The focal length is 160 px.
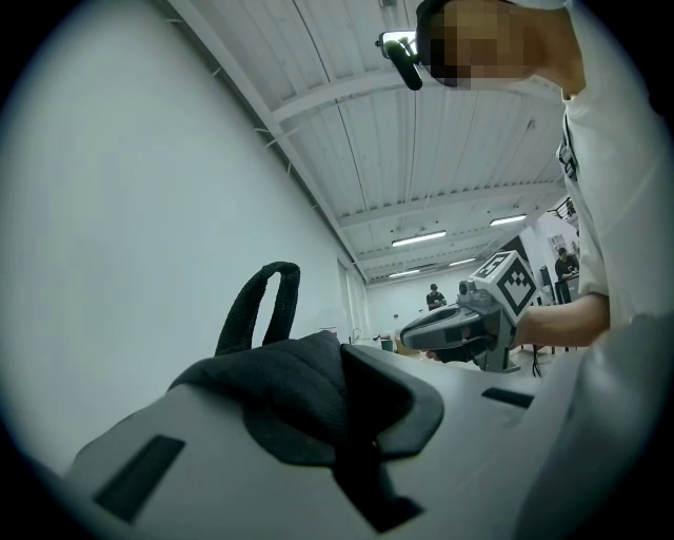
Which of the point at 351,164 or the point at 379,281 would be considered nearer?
the point at 351,164

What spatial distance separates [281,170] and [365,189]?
4.501 ft

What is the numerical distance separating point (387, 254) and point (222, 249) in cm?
429.6

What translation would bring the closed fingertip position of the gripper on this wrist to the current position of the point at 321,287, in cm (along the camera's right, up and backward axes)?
(-20.8, -19.1, -195.4)

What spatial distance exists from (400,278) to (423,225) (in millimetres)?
2375

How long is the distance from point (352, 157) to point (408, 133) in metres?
0.769

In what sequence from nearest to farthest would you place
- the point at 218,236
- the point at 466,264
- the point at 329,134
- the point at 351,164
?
1. the point at 218,236
2. the point at 329,134
3. the point at 351,164
4. the point at 466,264

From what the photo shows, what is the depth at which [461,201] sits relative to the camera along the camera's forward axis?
2426mm

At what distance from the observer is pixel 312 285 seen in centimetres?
177.4

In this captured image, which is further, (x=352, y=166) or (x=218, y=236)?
(x=352, y=166)

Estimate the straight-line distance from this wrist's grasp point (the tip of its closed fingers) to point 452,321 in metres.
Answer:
0.157

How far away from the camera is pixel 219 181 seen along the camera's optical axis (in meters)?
0.748

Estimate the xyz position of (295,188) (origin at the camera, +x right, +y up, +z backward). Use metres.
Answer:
(-0.532, 1.031, -1.876)

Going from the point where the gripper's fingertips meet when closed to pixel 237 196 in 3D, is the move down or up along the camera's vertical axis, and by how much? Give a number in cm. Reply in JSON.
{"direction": "up", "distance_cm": 52.6}

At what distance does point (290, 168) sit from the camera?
166.0cm

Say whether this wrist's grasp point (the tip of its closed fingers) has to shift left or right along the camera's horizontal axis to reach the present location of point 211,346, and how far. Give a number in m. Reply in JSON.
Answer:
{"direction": "left", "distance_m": 0.559}

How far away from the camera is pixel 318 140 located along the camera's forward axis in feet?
5.080

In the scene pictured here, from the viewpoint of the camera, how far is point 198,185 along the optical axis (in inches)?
24.00

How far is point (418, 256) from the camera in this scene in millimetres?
5019

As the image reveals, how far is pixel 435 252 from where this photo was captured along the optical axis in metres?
4.952

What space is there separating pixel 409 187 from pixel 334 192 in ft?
4.187

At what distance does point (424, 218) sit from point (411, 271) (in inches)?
81.45

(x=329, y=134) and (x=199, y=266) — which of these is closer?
(x=199, y=266)

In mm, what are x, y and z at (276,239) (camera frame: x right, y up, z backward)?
(-506, 241, -1271)

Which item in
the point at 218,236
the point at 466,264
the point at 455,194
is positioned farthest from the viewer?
the point at 466,264

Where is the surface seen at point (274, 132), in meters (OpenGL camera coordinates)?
(-0.596, 1.299, -1.183)

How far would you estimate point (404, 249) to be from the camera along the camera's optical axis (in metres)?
4.423
